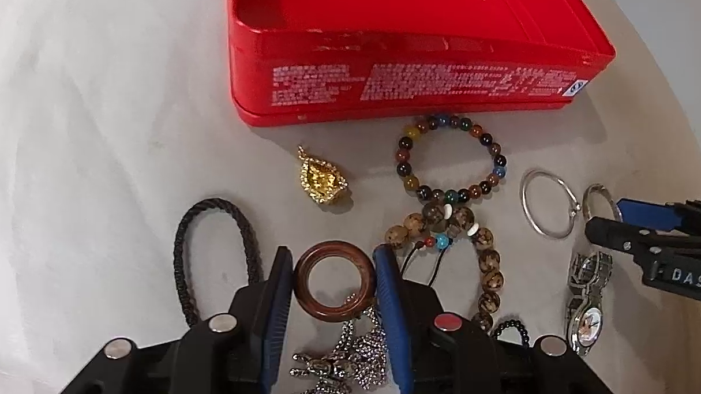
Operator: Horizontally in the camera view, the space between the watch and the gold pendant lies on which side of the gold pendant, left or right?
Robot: right
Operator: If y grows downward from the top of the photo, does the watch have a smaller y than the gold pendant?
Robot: no
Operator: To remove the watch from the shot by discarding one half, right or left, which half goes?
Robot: right
